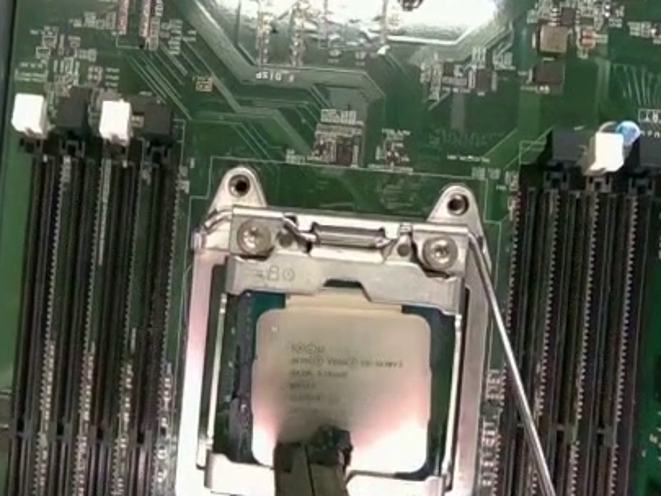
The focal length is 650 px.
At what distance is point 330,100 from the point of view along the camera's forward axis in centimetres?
16.6

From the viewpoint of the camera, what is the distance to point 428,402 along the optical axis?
163mm

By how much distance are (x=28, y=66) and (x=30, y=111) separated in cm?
2.5

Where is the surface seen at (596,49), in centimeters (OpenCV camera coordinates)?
(6.9, -5.2, 17.1)

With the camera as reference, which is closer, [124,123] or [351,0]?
[124,123]

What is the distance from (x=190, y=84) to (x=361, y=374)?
0.084 meters

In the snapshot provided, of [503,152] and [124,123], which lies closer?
[124,123]

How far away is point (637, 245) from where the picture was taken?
17.0cm

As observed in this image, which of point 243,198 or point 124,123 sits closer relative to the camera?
point 124,123

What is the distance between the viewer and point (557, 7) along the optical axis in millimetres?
170

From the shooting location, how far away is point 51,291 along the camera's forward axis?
6.28 inches

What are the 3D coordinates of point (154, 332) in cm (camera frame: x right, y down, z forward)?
(-4.5, 2.1, 16.3)

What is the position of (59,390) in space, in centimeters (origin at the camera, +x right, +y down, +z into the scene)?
(-6.9, 3.7, 16.1)

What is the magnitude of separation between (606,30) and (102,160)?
134 millimetres

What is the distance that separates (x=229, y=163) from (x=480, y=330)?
77 millimetres

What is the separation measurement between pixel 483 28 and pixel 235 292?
0.093 metres

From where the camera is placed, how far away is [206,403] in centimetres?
16.5

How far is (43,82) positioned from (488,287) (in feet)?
0.416

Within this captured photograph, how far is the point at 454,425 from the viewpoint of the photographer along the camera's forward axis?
0.171 m

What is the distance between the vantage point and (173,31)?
16.2cm

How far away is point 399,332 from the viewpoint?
6.32 inches
